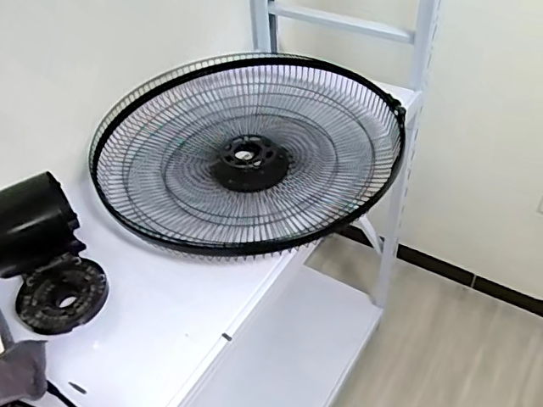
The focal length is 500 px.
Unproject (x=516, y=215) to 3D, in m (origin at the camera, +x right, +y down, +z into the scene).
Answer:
(0.819, 0.041, 1.677)

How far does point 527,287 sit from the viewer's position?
1691 mm

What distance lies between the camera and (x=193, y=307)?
0.757 meters

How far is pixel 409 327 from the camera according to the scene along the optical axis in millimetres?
1652

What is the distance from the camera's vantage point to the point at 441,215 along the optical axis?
1.789m

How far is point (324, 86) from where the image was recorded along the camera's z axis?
1.028m

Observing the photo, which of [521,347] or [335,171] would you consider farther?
[521,347]

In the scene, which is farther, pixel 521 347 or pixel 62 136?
pixel 521 347

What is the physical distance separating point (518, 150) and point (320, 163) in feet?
3.361

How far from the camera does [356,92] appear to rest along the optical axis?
1000mm

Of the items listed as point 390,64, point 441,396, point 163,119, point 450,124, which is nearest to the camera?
point 163,119

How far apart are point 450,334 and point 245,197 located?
1.086 meters

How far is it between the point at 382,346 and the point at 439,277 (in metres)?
0.368

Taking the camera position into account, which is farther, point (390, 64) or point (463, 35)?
point (463, 35)

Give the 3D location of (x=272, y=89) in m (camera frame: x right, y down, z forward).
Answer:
(0.003, -0.230, 1.012)

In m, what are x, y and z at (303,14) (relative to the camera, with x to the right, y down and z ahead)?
(0.078, -0.462, 1.226)

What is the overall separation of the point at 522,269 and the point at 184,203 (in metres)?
1.335

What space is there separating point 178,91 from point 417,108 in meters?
0.499

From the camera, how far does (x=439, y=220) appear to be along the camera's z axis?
1.793 metres

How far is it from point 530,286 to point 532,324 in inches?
4.98

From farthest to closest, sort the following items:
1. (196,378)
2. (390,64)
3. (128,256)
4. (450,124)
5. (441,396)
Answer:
(450,124) > (441,396) > (390,64) > (128,256) > (196,378)

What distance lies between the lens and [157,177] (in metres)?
0.840

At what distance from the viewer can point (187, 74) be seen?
102.4cm
